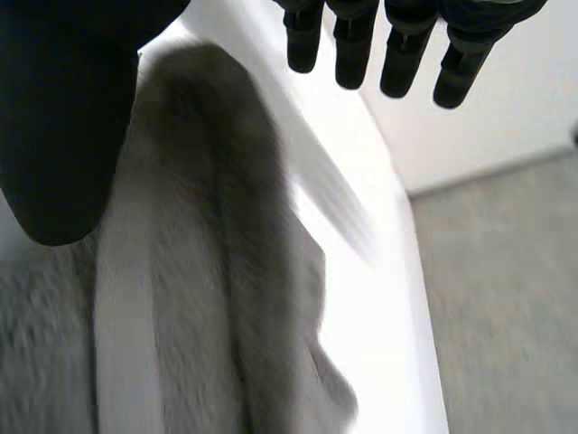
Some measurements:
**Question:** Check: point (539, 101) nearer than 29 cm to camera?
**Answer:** nope

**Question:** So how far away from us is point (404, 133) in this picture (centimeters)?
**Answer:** roughly 74.7 cm

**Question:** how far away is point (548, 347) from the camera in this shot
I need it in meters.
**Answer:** roughly 0.580 m

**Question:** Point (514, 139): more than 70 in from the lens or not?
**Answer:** nope

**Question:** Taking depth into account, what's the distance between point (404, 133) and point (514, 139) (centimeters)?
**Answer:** roughly 23.6 cm

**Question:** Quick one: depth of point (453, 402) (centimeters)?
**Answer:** roughly 60.6 cm

